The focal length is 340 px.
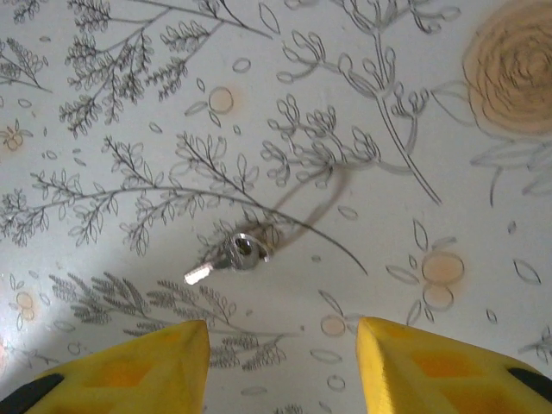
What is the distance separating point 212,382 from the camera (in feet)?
0.448

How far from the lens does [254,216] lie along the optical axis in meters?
0.122

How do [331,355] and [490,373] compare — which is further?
[331,355]

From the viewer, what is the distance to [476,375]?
0.062 m

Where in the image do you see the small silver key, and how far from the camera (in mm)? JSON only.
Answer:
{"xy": [231, 255], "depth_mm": 126}

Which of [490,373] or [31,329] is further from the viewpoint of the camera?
[31,329]

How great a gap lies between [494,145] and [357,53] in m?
0.051

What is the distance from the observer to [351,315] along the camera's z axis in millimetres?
119

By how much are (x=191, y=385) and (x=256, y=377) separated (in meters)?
0.060

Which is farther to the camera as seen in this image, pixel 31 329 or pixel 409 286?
pixel 31 329

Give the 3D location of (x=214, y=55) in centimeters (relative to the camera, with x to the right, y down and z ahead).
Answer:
(-2.2, -5.3, 11.6)

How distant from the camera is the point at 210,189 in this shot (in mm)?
124

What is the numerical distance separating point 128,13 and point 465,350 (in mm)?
147

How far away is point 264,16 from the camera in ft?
0.363

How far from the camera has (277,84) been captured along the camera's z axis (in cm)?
11.3

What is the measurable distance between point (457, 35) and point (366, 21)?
0.088ft

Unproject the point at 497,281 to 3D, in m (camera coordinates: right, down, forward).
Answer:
(0.070, 0.024, 0.106)

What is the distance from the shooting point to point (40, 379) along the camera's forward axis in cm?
6.3
